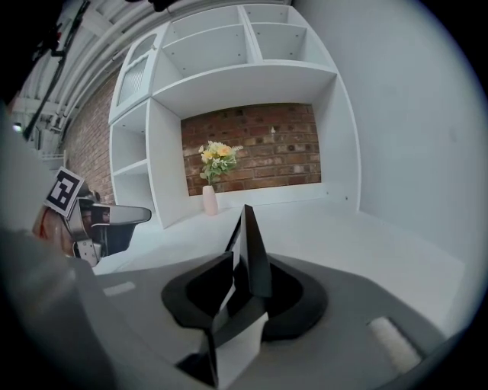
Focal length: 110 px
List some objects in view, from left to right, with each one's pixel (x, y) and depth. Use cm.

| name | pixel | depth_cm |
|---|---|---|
| pink vase | [210, 206] | 44.9 |
| yellow flower bouquet | [218, 158] | 38.5 |

